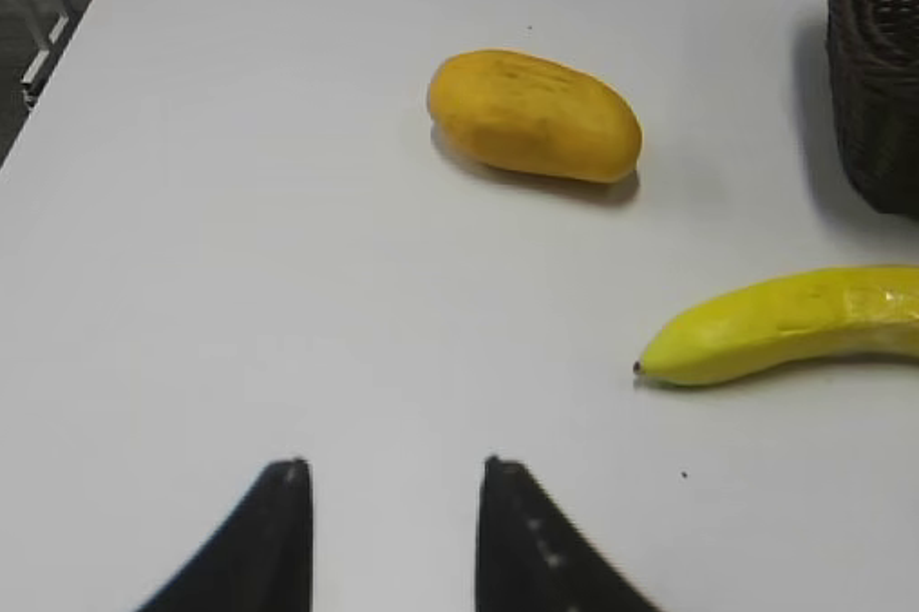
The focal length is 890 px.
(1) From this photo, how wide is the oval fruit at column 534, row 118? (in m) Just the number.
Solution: 0.056
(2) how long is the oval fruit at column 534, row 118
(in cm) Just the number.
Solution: 10.3
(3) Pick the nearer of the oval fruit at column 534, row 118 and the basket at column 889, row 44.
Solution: basket
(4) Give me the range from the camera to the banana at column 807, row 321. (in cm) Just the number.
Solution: 34.8
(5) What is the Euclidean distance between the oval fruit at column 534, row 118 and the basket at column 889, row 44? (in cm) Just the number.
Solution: 14.3
